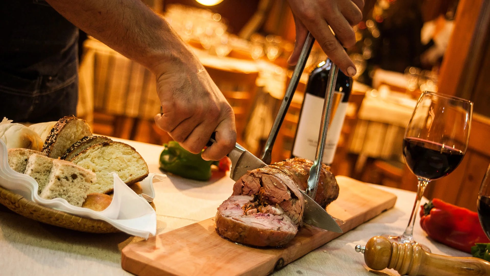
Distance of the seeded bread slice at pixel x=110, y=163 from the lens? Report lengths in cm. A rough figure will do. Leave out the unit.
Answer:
84
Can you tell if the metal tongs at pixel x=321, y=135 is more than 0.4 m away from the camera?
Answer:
Yep
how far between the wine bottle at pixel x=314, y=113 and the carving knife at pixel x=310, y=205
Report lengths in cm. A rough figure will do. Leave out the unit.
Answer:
27
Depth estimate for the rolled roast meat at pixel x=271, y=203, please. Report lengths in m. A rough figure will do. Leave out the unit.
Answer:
0.85
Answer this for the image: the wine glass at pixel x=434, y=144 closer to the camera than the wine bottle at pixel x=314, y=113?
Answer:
Yep
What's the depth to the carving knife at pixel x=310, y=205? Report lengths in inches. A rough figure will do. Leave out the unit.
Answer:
34
